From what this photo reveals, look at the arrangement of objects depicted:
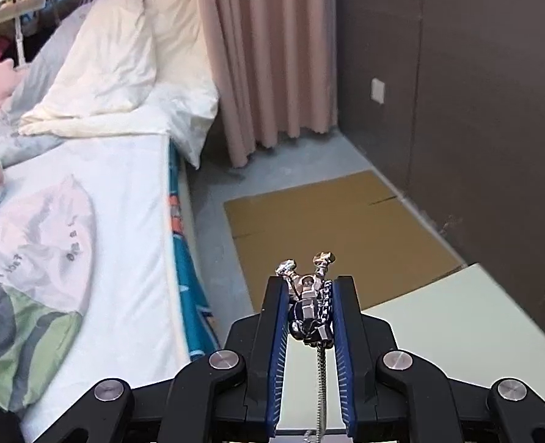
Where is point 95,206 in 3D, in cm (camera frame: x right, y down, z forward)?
(-41.2, -2.8, 80.6)

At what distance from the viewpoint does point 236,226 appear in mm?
1444

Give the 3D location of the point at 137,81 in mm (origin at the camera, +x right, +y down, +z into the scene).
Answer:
(-542, -537, 1343)

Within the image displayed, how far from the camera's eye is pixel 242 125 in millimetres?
1633

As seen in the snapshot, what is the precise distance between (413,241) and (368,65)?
0.783 metres

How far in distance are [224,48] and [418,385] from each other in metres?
1.547

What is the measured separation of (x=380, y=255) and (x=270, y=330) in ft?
3.964

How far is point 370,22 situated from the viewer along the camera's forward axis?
1.355 meters

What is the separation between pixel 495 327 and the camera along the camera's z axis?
1.497 feet

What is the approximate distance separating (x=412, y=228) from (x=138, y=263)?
3.338 ft

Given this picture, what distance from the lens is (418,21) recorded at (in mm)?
1052

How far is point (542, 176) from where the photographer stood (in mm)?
741

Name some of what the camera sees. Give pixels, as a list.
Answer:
- silver chain (319, 401)

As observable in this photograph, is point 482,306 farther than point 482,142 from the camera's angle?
No

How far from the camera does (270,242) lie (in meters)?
1.355

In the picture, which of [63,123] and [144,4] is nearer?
[63,123]

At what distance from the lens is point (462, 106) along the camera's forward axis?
98.2cm

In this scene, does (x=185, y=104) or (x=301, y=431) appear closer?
(x=301, y=431)
